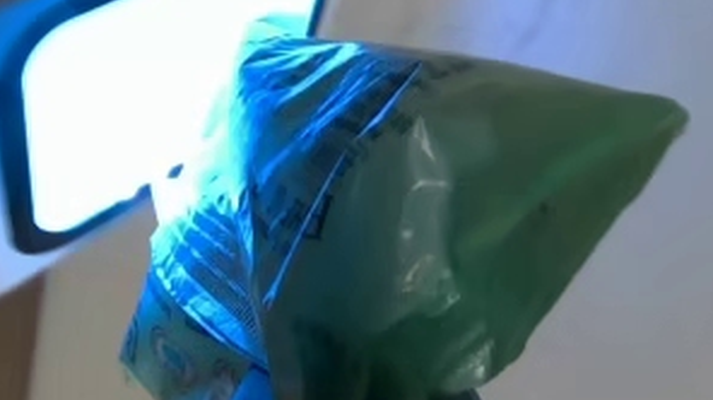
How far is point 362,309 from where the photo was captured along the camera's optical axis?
8.0 centimetres

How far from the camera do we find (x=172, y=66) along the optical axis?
5.89 inches

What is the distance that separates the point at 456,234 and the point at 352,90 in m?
0.022

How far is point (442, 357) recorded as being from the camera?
81mm

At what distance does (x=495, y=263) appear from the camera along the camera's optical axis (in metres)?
0.085

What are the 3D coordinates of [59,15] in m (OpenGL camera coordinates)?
(-0.047, 0.029, -0.119)

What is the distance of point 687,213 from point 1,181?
0.193m

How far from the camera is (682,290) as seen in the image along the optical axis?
258 mm

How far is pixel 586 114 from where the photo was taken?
88 mm

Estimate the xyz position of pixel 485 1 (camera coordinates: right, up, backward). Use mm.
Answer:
(37, 57, -218)

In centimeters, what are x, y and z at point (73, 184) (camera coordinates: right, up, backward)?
(-5.5, 0.3, -15.2)

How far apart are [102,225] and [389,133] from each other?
0.345 feet

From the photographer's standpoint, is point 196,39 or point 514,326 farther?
point 196,39

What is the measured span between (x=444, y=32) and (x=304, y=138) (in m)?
0.147

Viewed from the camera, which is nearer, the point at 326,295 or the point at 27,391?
the point at 326,295

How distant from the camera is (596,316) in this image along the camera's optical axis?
0.275 m

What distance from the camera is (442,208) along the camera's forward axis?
3.29 inches

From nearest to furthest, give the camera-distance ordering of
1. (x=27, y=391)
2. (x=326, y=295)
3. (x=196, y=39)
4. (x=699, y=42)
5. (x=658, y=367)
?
(x=326, y=295) < (x=196, y=39) < (x=699, y=42) < (x=658, y=367) < (x=27, y=391)

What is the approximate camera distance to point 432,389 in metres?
0.077

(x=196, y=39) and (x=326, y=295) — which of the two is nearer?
(x=326, y=295)

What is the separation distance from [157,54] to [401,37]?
0.346ft

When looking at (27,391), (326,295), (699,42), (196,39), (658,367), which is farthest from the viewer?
(27,391)

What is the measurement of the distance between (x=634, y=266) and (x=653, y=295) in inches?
0.52
